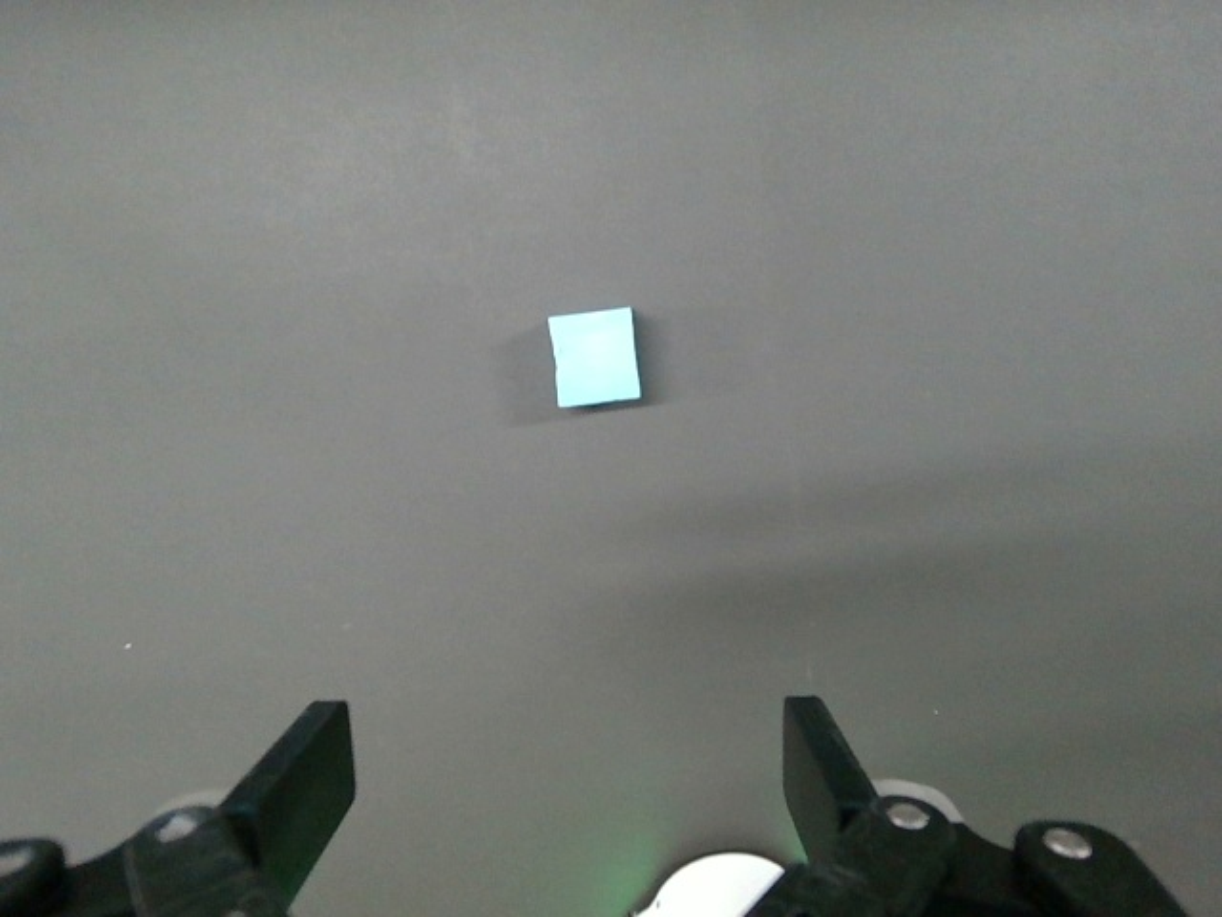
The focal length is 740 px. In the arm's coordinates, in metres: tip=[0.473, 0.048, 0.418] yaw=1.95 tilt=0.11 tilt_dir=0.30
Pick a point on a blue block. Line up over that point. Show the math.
Blue block: pixel (592, 342)
Spot straight below the gripper: (608, 441)
Error right in the image ~ -0.009 m
Error up in the image ~ 0.078 m
Image right, in the arm's axes = (cos(yaw), sin(yaw)) = (cos(1.95), sin(1.95)) = (-0.370, 0.929)
Image up, in the arm's axes = (-sin(yaw), cos(yaw)) = (-0.929, -0.370)
Move = error right * image right + error up * image up = -0.009 * (-0.370, 0.929) + 0.078 * (-0.929, -0.370) = (-0.069, -0.037) m
Goal = tip + move = (0.473, 0.048) + (-0.069, -0.037) = (0.404, 0.011) m
Distance to move = sqrt((-0.069)**2 + (-0.037)**2) = 0.078 m
Lined up before moving (within 0.02 m)? 0.078 >= 0.02, so no
